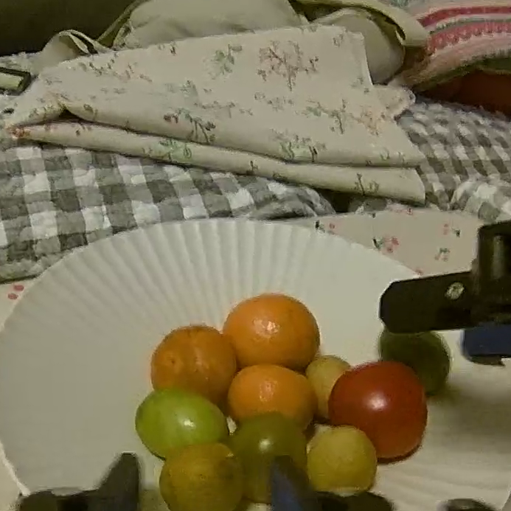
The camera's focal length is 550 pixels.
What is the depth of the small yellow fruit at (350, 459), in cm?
18.9
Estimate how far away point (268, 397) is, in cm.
20.1
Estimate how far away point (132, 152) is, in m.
0.339
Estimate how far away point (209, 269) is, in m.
0.277
